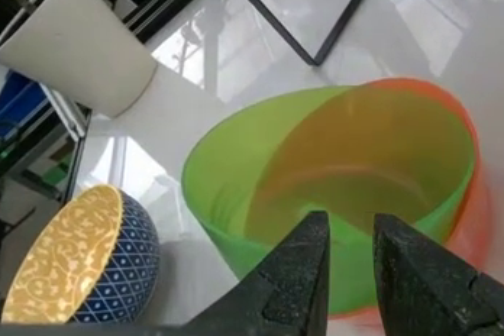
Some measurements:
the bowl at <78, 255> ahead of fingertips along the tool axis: 22 centimeters
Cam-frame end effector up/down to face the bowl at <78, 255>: down
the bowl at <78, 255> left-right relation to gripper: left
